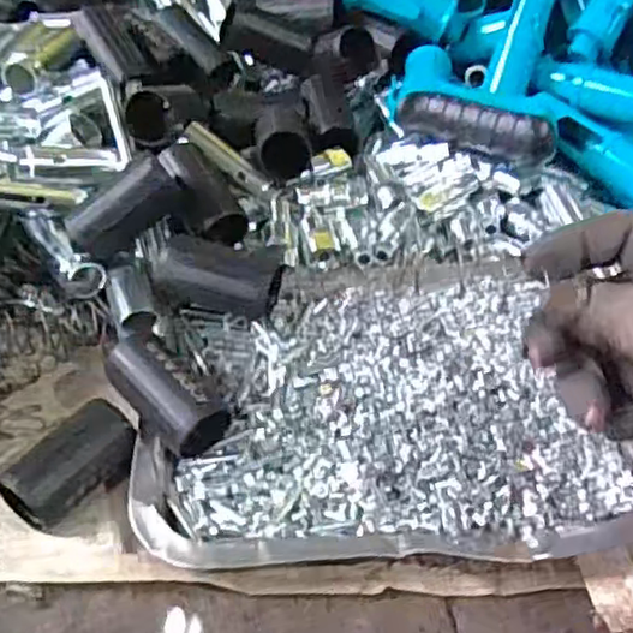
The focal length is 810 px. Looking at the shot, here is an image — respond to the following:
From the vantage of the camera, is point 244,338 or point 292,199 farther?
point 292,199

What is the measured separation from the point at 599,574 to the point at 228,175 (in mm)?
307

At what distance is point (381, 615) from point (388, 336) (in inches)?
5.90

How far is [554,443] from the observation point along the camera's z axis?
399mm

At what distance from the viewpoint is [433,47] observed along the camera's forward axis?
0.59 meters

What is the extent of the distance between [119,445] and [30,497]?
1.86 inches

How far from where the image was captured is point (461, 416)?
1.309 feet

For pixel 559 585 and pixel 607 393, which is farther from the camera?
pixel 559 585

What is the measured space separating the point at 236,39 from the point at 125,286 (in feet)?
0.80

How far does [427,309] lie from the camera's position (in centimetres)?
45.6

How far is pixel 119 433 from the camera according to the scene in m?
0.39

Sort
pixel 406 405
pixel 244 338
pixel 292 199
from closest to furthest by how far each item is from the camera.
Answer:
pixel 406 405, pixel 244 338, pixel 292 199

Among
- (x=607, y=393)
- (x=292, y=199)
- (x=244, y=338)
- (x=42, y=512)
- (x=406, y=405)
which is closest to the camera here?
(x=607, y=393)

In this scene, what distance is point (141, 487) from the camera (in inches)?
14.86

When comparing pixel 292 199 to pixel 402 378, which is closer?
pixel 402 378

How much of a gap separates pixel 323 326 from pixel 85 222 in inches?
5.52

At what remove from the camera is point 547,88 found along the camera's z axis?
57.8cm

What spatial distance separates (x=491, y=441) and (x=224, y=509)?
0.13 metres

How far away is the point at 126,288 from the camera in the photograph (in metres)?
0.44

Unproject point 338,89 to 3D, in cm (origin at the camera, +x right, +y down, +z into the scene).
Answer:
(1.5, -15.8, 57.8)

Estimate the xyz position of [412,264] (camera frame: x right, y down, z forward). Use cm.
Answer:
(5.7, -3.0, 48.4)

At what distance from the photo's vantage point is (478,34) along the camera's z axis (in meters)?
0.63

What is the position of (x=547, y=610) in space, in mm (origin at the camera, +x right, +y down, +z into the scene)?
(106, 135, 365)
